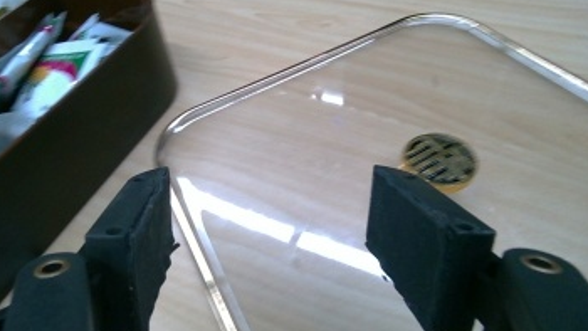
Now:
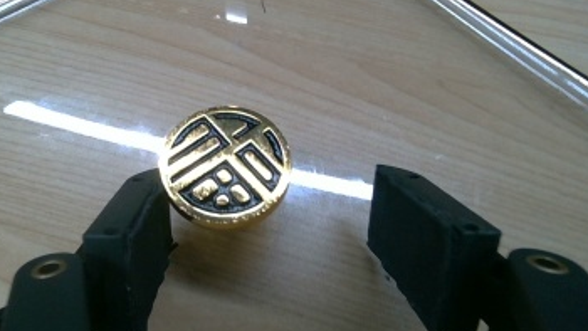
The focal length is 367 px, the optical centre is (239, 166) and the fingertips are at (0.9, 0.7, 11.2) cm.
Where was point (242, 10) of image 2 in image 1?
[421, 85]
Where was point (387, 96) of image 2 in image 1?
[528, 141]
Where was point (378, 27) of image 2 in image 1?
[518, 99]
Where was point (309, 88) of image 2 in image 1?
[472, 133]
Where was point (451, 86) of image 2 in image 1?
[577, 139]
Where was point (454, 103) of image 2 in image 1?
[580, 149]
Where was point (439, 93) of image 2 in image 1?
[568, 142]
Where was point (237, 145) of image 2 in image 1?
[445, 152]
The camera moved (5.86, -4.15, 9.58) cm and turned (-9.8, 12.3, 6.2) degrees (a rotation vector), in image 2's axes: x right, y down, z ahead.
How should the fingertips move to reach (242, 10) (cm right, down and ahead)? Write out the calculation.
Same point in image 1: (421, 85)
Lens distortion: small
Corrected for the turn = (421, 85) rotated by (9.8, -12.3, -6.2) degrees = (326, 10)
Parallax in x = 326 − 242 = 84 px
Pixels from centre = 326 − 239 = 87 px
Depth = (focal length × move right − pixels from centre × move ahead) ÷ parallax = (367 × 5.86 − 87 × 9.58) ÷ 84 = (2150.62 − 833.46) ÷ 84 = 1317.16 ÷ 84 = 15.7 cm
Right of the camera = (x − centre x) × depth ÷ focal length = (242 − 239) × 15.7 ÷ 367 = 0.1 cm
Down from the camera = (y − centre y) × depth ÷ focal length = (10 − 166) × 15.7 ÷ 367 = -6.7 cm
Offset = (right, down, depth) − fingertips = (0.1, -6.7, 15.7) − (0.9, 0.7, 11.2) = (-0.8, -7.4, 4.5) cm
Would the fingertips close on that exact spot? no
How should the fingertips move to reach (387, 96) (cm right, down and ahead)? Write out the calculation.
Same point in image 1: (528, 141)
Lens distortion: small
Corrected for the turn = (528, 141) rotated by (9.8, -12.3, -6.2) degrees = (417, 59)
Parallax in y = 59 − 96 = -37 px
Pixels from centre = 59 − 166 = -107 px
Depth = (focal length × move down − pixels from centre × move ahead) ÷ parallax = (367 × (-4.15) − (-107) × 9.58) ÷ (-37) = (-1523.05 − (-1025.06)) ÷ (-37) = -497.99 ÷ (-37) = 13.5 cm
Right of the camera = (x − centre x) × depth ÷ focal length = (387 − 239) × 13.5 ÷ 367 = 5.4 cm
Down from the camera = (y − centre y) × depth ÷ focal length = (96 − 166) × 13.5 ÷ 367 = -2.6 cm
Offset = (right, down, depth) − fingertips = (5.4, -2.6, 13.5) − (0.9, 0.7, 11.2) = (4.5, -3.3, 2.3) cm
Would the fingertips close on that exact spot? no
